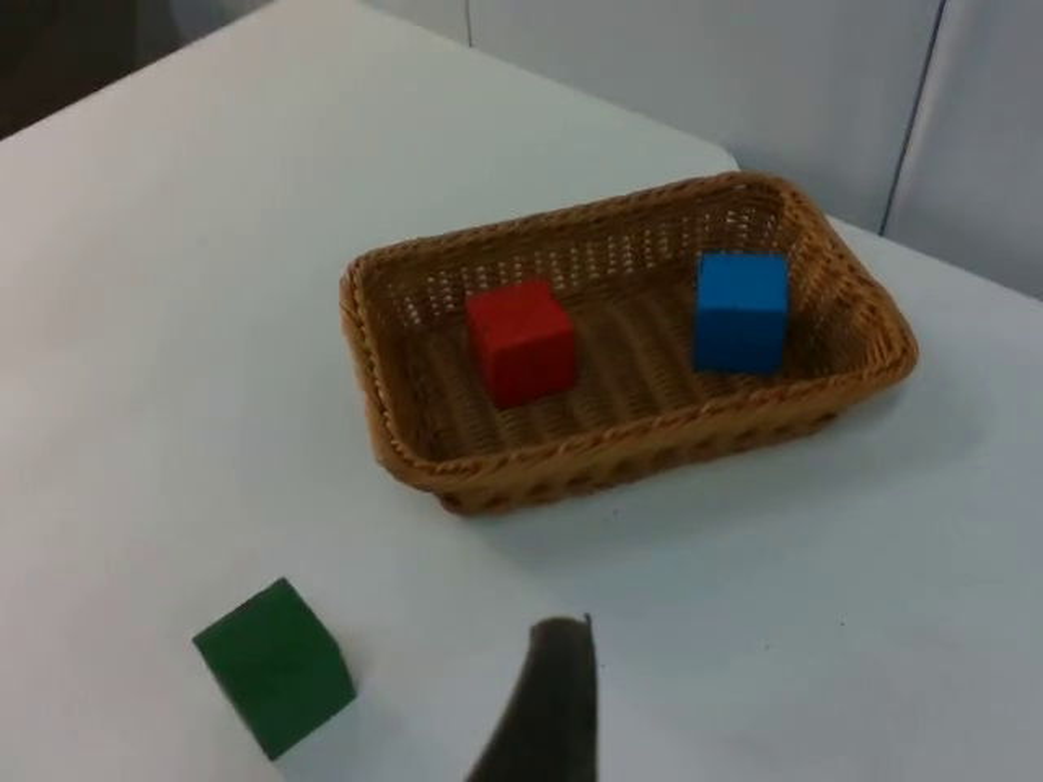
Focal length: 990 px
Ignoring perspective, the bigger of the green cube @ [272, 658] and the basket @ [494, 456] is the basket.
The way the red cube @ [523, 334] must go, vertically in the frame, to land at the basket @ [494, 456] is down.
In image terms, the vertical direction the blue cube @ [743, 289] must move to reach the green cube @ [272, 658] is down.
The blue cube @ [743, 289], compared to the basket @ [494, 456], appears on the right side in the image.
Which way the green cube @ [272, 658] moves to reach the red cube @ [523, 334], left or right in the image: right.
